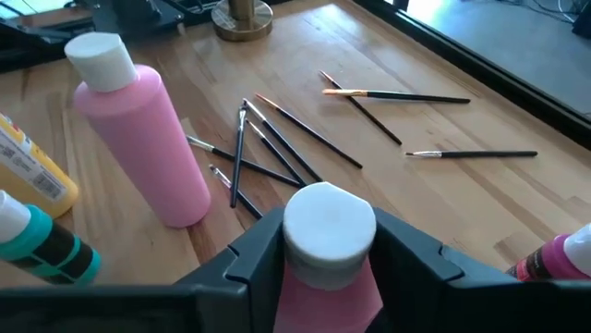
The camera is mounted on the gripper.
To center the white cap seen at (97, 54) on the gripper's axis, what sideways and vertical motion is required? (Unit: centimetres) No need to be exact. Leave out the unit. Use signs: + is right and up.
-11, 6

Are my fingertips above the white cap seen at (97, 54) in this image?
no

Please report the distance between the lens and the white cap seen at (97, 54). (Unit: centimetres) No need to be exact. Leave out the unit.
15

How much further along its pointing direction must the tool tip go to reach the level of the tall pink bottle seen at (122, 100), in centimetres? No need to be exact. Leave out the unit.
7

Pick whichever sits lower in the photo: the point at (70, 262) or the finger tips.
the point at (70, 262)

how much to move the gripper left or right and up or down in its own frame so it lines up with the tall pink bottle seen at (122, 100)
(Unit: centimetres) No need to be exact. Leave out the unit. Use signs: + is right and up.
-11, 3

